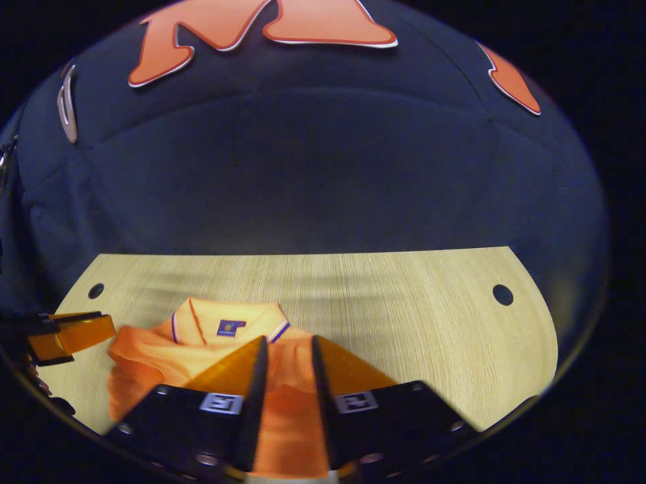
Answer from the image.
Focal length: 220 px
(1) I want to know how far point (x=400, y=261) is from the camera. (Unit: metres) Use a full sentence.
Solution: Seen from the camera, point (x=400, y=261) lies at a depth of 0.386 m.
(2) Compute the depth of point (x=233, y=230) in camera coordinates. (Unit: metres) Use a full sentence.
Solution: Measured from the camera, point (x=233, y=230) is 0.350 m away.
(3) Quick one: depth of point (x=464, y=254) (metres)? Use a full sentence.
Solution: The distance from the camera to point (x=464, y=254) is 0.389 m.
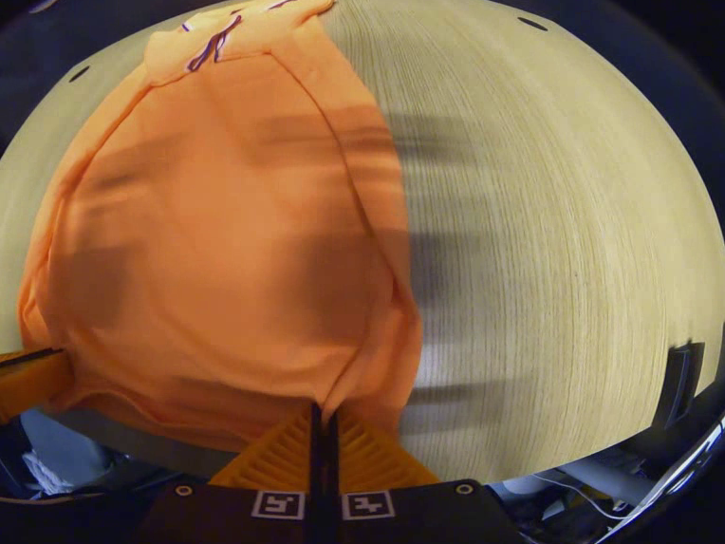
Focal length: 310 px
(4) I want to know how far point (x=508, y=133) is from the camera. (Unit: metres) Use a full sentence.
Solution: Seen from the camera, point (x=508, y=133) lies at a depth of 0.177 m.
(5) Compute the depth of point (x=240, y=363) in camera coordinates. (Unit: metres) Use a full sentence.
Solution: Measured from the camera, point (x=240, y=363) is 0.139 m away.
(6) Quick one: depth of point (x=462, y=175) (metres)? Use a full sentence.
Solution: The distance from the camera to point (x=462, y=175) is 0.169 m.
